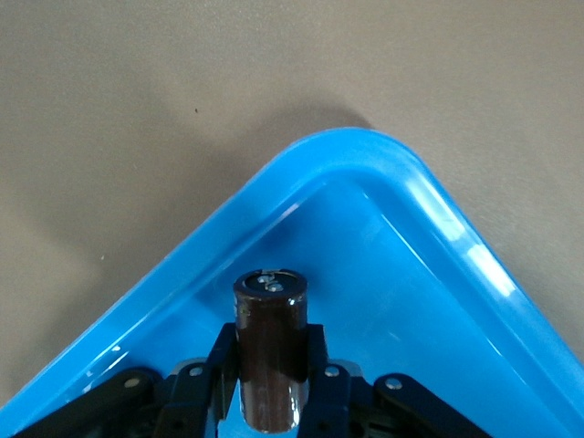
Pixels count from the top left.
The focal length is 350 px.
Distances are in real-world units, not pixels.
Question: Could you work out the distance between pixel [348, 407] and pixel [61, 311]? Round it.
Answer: about 17 cm

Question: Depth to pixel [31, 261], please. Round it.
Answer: about 18 cm

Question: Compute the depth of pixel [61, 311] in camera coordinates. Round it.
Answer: about 19 cm

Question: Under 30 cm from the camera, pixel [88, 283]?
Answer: yes

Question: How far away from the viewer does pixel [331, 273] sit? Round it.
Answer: about 17 cm

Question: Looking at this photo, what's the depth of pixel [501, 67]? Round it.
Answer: about 14 cm

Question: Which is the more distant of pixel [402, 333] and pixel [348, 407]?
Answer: pixel [402, 333]

